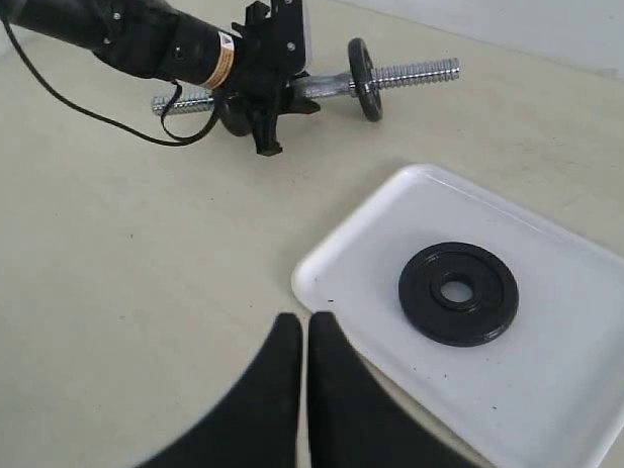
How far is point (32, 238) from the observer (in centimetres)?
56.2

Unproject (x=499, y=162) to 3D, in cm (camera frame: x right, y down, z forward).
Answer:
(18.8, -7.2, 50.2)

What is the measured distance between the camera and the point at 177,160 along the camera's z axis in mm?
601

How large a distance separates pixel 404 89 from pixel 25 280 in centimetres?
47.3

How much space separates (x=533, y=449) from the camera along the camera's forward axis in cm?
34.4

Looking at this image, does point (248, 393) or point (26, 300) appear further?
point (26, 300)

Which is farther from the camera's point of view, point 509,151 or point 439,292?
point 509,151

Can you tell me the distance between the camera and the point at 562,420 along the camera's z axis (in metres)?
0.351

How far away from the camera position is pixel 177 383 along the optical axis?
422 millimetres

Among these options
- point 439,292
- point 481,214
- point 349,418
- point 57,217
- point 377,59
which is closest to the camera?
point 349,418

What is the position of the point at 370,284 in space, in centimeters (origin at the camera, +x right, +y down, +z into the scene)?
(5.2, 4.5, 44.4)

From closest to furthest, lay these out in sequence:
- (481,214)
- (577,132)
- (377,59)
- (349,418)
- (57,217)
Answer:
(349,418)
(481,214)
(577,132)
(57,217)
(377,59)

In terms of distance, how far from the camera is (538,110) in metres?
0.536

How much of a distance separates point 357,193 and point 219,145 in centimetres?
19.4

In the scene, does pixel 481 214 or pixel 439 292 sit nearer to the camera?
pixel 439 292

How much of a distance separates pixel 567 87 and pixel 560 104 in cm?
3.1

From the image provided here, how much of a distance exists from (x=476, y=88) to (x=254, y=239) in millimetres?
314

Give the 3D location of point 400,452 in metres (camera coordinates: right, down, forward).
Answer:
(0.011, 0.028, 0.066)

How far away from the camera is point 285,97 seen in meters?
0.495

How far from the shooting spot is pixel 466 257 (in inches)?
16.83

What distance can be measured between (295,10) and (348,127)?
16.9 cm

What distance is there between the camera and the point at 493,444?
35.0cm

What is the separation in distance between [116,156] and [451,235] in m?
0.422
